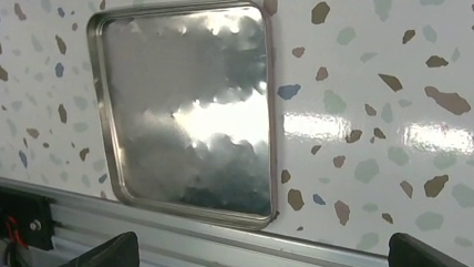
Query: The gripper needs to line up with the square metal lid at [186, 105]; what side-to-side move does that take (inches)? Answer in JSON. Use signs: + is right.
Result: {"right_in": -2.7}
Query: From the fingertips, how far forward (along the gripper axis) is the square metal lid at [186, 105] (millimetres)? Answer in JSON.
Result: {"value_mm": 221}
